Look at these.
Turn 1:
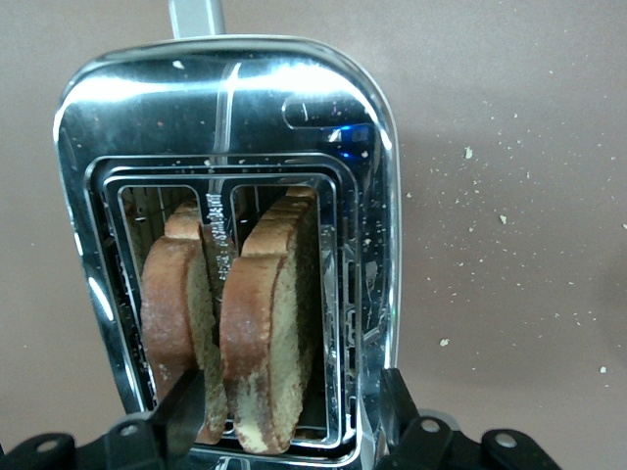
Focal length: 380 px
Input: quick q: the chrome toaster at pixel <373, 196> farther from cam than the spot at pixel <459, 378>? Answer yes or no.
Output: no
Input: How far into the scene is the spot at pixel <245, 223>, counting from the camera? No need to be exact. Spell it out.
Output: one hundred sixty-eight millimetres
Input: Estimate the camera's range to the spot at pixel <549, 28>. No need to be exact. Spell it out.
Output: two hundred seventy-two millimetres
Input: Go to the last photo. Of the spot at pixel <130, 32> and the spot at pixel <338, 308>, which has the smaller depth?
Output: the spot at pixel <338, 308>
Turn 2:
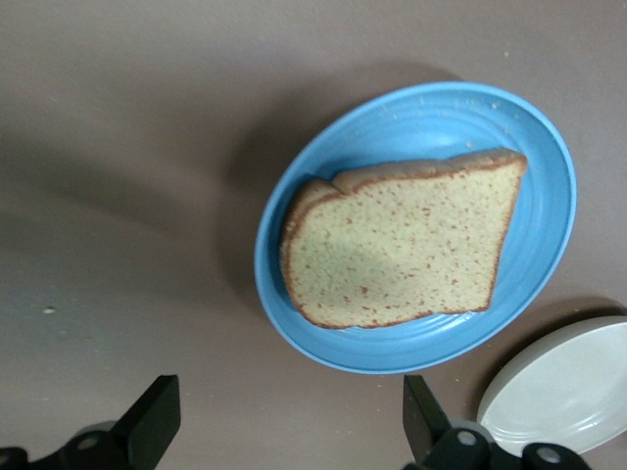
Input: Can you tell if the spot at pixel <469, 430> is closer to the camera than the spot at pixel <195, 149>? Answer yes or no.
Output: yes
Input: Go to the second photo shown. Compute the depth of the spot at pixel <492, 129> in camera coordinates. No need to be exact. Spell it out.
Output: two hundred twelve millimetres
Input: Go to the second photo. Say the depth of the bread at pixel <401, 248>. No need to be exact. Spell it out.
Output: two hundred twenty-six millimetres
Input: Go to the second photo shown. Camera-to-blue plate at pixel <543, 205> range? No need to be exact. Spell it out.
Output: two hundred forty millimetres
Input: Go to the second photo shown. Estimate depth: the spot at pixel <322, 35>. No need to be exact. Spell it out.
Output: one hundred eighty-six millimetres
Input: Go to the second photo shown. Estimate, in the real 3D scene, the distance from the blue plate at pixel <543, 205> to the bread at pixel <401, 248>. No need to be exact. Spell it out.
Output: ninety-nine millimetres
